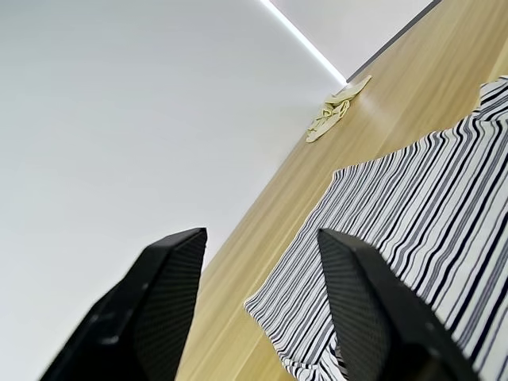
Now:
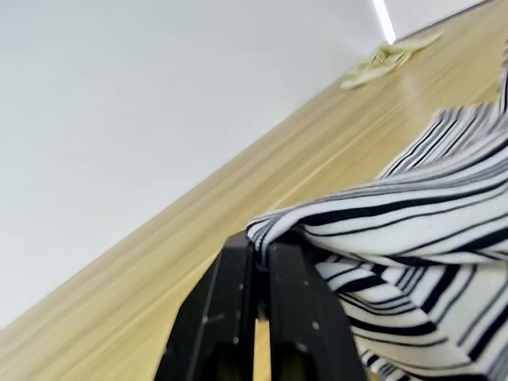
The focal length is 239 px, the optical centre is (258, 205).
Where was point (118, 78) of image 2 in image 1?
[128, 193]
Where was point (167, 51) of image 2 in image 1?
[159, 161]
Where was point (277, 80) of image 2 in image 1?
[250, 149]
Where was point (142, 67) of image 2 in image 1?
[144, 179]
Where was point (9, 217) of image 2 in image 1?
[68, 326]
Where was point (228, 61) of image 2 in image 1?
[206, 150]
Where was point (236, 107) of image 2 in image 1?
[223, 181]
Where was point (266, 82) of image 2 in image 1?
[241, 154]
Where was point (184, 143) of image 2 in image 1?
[189, 223]
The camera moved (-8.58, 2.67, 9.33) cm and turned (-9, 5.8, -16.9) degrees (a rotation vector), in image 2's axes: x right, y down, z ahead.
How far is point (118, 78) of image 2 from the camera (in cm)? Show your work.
In image 1: (128, 193)
Lens distortion: small
Corrected for the turn = (128, 193) rotated by (9, -5.8, 16.9) degrees = (106, 108)
Disparity in y = 108 - 78 = 30 px
Pixels from centre = 108 - 205 = -97 px
Depth = (focal length * move down - pixels from centre * move ahead) / disparity = (239 * 2.67 - (-97) * 9.33) / 30 = (638.13 - (-905.01)) / 30 = 1543.14 / 30 = 51.4 cm
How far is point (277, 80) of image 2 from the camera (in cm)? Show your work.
In image 1: (250, 149)
Lens distortion: small
Corrected for the turn = (250, 149) rotated by (9, -5.8, 16.9) degrees = (248, 104)
Disparity in x = 248 - 277 = -29 px
Pixels from centre = 248 - 258 = -10 px
Depth = (focal length * move right - pixels from centre * move ahead) / disparity = (239 * (-8.58) - (-10) * 9.33) / (-29) = (-2050.62 - (-93.3)) / (-29) = -1957.32 / (-29) = 67.5 cm
